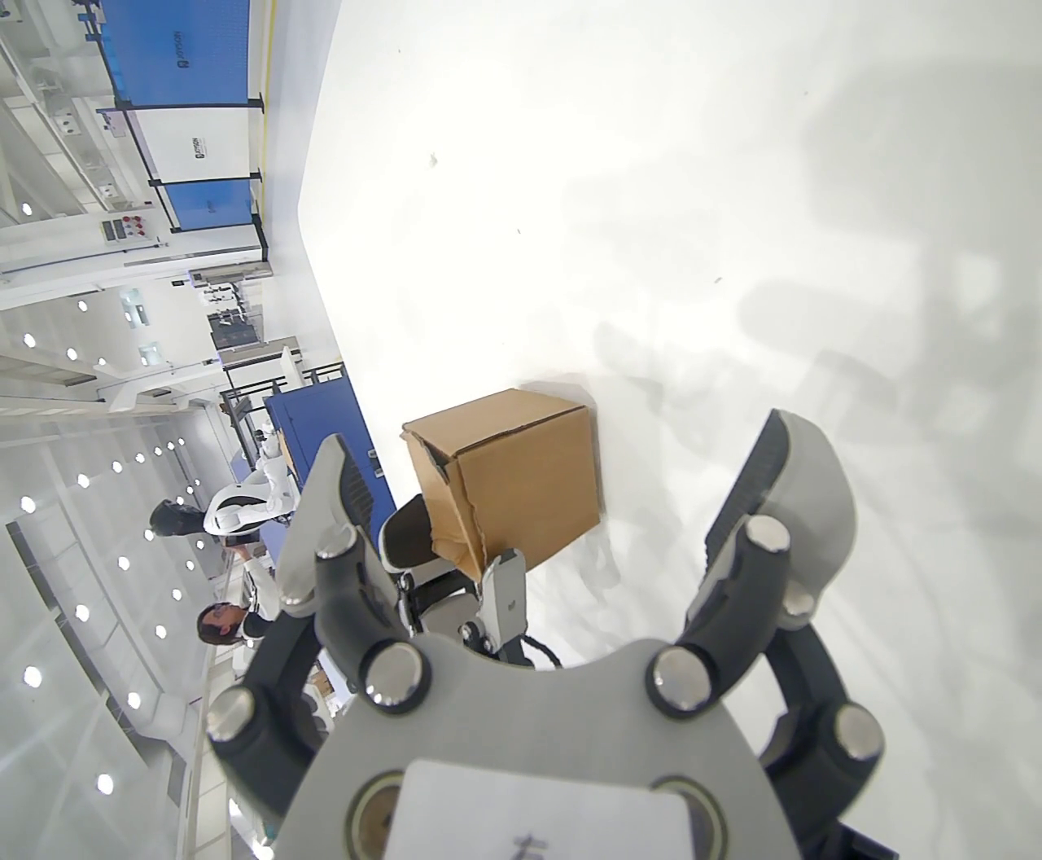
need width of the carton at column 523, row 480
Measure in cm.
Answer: 10.2 centimeters
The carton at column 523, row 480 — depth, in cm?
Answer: 20.0 centimeters
